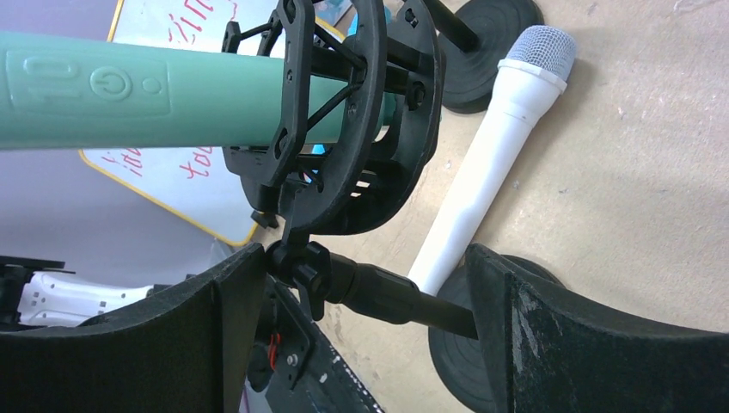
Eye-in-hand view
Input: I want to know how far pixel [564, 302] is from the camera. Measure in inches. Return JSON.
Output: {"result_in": 3.4}
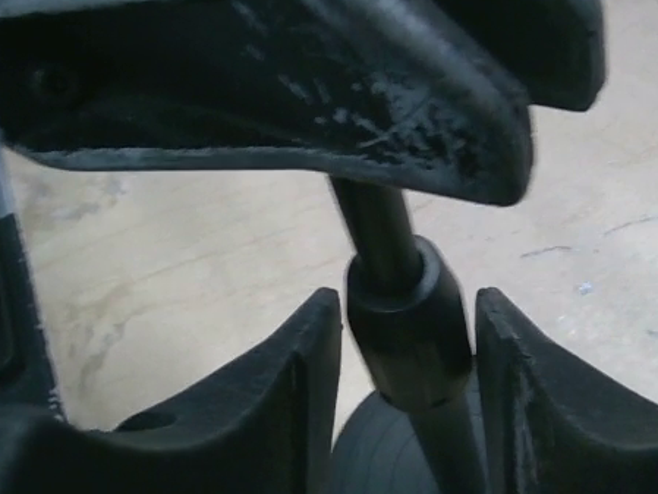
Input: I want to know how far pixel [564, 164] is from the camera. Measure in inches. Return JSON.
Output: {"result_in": 12.4}
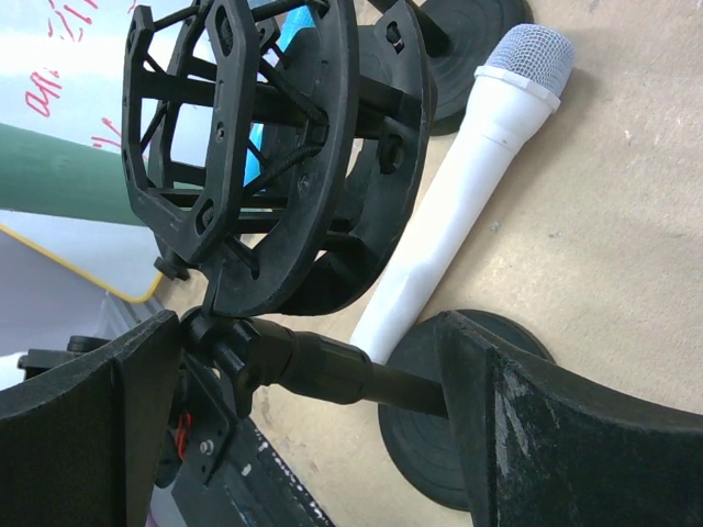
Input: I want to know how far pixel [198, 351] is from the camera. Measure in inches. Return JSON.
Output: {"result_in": 5.5}
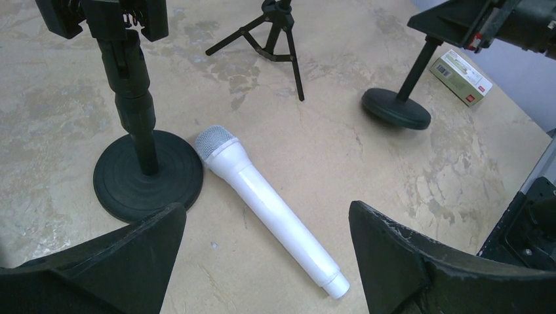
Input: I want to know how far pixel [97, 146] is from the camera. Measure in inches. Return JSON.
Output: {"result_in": 12.2}
